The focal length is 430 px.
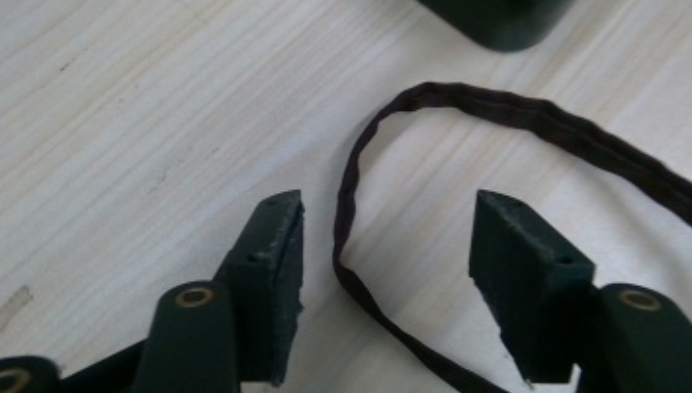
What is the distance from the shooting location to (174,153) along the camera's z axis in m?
0.146

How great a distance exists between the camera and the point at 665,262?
0.435 feet

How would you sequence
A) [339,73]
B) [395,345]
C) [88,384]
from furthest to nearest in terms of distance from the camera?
[339,73], [395,345], [88,384]

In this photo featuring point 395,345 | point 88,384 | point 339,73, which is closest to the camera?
point 88,384

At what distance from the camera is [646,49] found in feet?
0.488

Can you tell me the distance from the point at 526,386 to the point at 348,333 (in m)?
0.056

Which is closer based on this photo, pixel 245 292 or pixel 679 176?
pixel 245 292

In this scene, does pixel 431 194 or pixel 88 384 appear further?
pixel 431 194

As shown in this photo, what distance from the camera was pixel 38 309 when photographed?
136mm

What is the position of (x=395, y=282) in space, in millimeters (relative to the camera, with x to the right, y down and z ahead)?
(16, 27, 134)

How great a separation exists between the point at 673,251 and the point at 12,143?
0.737 feet

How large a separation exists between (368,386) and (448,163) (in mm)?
75

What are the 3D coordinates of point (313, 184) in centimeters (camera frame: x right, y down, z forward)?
(-1.1, -0.4, 14.2)

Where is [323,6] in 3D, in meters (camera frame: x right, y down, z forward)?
(-0.008, -0.070, 0.156)

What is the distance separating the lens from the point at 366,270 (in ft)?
0.444

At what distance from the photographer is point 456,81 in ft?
0.486

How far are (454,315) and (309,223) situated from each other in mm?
54

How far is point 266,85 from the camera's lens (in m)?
0.150

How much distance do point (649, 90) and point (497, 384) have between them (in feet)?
0.370

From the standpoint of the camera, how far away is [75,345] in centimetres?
13.3

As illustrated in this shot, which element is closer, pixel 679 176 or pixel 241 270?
pixel 241 270

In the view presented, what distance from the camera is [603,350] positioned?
0.204 feet

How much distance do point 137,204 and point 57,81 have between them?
57 mm
